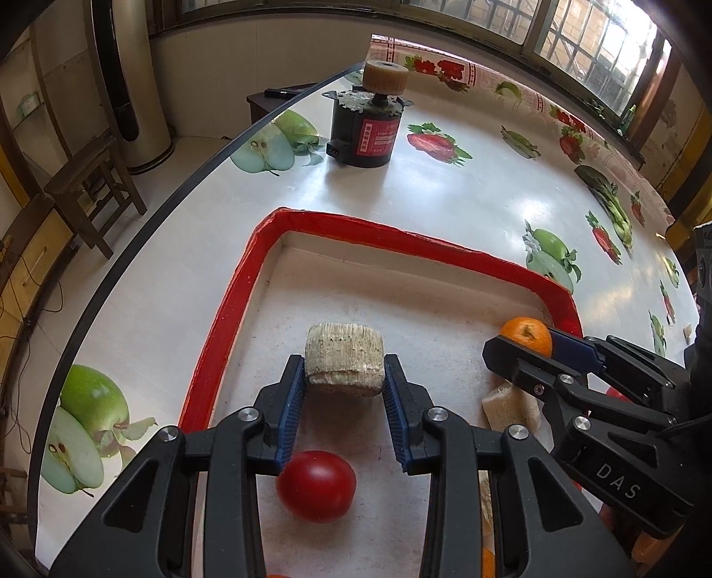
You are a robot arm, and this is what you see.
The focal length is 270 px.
Operator: Does the pale ridged chunk need to move down or up in the image so that it reaches the red tomato @ [316, 485]?
Robot: down
Operator: Based on the photo, is the pale ridged chunk narrow enough to grip with fingers that open to 0.01 m? Return a boolean.
Robot: false
Operator: Which way does the red-rimmed tray @ [240, 311] need to move, left or right, to be horizontally centred in the photo?
Robot: right
Operator: If someone slid the black motor over to the red tomato @ [316, 485], would it travel up or down in the frame?
Robot: down
